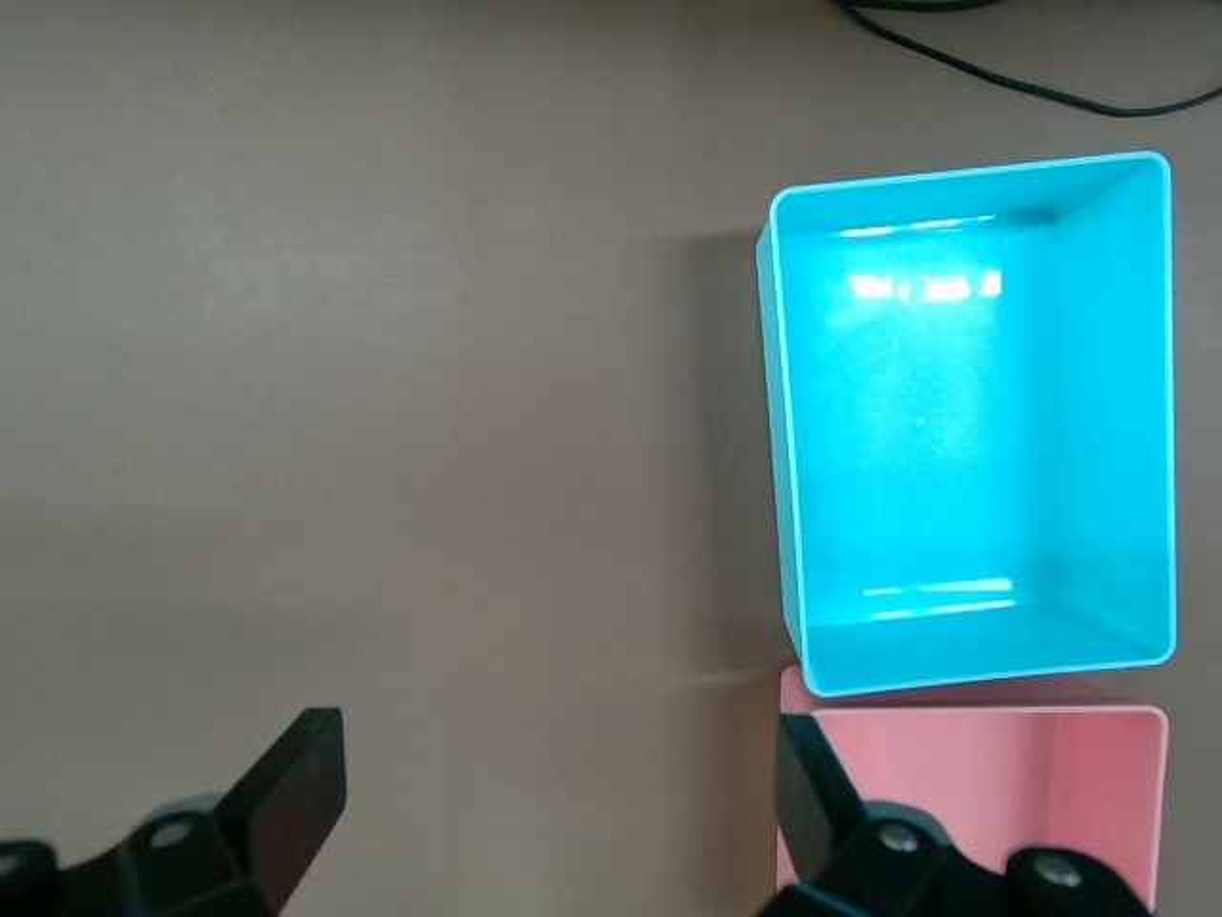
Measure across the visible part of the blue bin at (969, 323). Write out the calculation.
Physical size ≈ 31.6 cm
Opposite edges: (960, 173), (998, 676)
Apparent size = sqrt((998 - 960)^2 + (676 - 173)^2) = 504 px
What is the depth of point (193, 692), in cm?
57.1
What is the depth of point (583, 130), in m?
0.53
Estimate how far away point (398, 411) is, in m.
0.55
